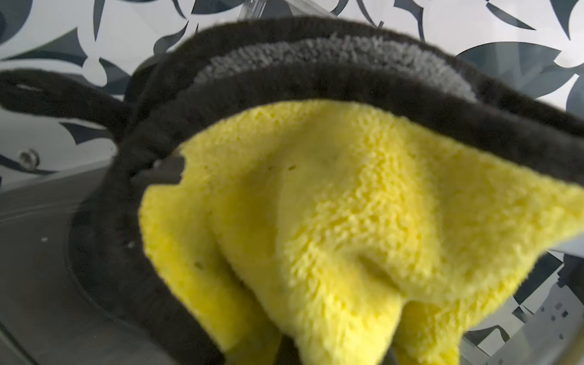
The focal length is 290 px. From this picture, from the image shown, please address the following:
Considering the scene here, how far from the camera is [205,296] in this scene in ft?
0.29

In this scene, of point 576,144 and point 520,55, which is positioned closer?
point 576,144

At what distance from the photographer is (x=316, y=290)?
63 mm

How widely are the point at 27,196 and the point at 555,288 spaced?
756mm

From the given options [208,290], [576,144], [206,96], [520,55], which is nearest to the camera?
[576,144]

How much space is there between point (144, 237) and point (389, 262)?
2.46 inches

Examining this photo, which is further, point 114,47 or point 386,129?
point 114,47

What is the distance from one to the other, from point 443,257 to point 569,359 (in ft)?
1.19

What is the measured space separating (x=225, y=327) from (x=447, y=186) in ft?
0.23

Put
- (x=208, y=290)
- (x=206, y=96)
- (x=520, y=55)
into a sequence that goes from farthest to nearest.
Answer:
(x=520, y=55) > (x=208, y=290) > (x=206, y=96)

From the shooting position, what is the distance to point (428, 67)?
0.189 feet

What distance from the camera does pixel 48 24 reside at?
440 mm

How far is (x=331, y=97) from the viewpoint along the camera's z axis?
0.206 feet

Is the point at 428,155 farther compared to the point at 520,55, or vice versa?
the point at 520,55

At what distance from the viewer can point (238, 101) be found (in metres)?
0.07

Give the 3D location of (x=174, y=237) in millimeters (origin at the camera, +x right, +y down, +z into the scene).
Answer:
(-31, 13, 85)

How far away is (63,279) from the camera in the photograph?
45.0cm

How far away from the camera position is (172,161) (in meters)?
0.08

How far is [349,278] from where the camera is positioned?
0.210 ft

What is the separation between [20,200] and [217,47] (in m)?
0.60

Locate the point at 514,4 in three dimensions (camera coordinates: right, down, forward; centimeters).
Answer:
(43.6, -32.6, 47.2)

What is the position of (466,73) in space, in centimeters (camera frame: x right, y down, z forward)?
(4.0, -2.3, 5.8)

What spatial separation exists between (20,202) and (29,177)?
0.06 meters
